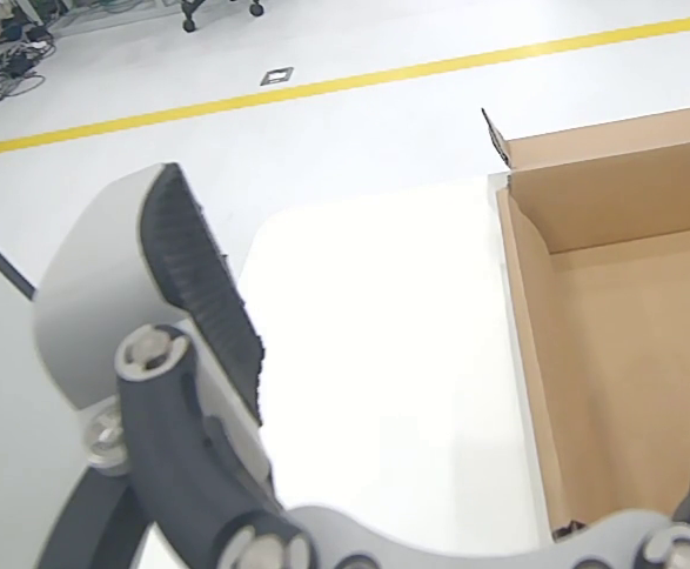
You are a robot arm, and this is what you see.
Q: how far is it the surface at (419, 8) to the surface at (111, 87)
Use millimeters. Number only.
A: 1475
Q: how far is it the surface at (598, 563) to the surface at (279, 450)
Use millimeters. Number only.
A: 320
Q: how far is it the surface at (513, 192) to the surface at (258, 266)
Use millimeters. Number only.
A: 222
Q: How far back from the lens is the surface at (279, 450)? Use millimeters. Number only.
A: 369
Q: Could you estimate how far the surface at (513, 192) is from the camera? Use millimeters. Number only.
A: 370
Q: Depth-wise, the surface at (424, 361) or the surface at (258, 266): which comes first?
A: surface at (424, 361)
